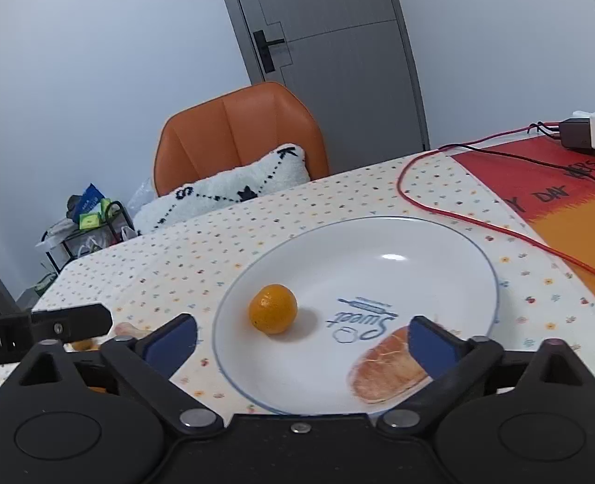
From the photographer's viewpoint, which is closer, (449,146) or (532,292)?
(532,292)

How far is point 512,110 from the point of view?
0.943 m

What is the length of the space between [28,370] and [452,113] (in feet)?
5.612

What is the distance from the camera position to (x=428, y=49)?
1410 mm

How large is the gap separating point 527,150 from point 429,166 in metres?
0.169

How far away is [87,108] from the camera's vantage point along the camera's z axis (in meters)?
1.686

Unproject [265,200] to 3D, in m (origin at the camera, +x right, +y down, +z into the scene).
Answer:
(-0.051, -0.065, 0.548)

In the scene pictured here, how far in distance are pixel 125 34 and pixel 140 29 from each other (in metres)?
0.098

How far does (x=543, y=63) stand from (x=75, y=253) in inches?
100.32

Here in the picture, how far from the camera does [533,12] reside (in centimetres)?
61.9

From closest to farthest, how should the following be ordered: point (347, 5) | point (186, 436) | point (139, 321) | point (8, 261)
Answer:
point (186, 436)
point (139, 321)
point (347, 5)
point (8, 261)

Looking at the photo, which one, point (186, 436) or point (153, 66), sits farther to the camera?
point (153, 66)

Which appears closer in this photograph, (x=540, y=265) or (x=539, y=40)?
(x=540, y=265)

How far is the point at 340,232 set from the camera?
0.325 meters

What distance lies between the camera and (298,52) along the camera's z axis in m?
1.629

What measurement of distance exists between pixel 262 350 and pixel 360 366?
0.088 meters

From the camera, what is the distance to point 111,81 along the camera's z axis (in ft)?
5.338

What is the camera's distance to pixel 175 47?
1577 millimetres

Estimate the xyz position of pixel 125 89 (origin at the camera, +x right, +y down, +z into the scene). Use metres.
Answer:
(-0.981, -0.861, 1.664)

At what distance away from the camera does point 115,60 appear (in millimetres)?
1570

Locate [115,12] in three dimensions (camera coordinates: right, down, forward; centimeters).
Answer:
(-102.3, -127.7, 142.8)

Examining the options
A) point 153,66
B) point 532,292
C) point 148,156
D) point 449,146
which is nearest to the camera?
point 532,292

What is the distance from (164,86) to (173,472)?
1.998 m
